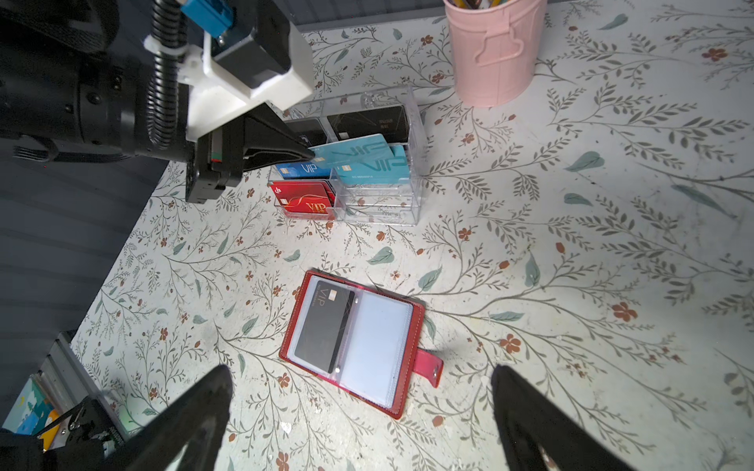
Retreating from the teal VIP card at pixel column 359, row 150: gripper down or up in the image?
[A] down
[B] up
A
Based on this photo, does the end effector appear right of the black card at pixel column 324, row 331?
[A] No
[B] Yes
B
Image-space vertical direction needed to move the black card at pixel column 324, row 331 onto the teal VIP card at pixel column 359, row 150: up or down?
[A] down
[B] up
B
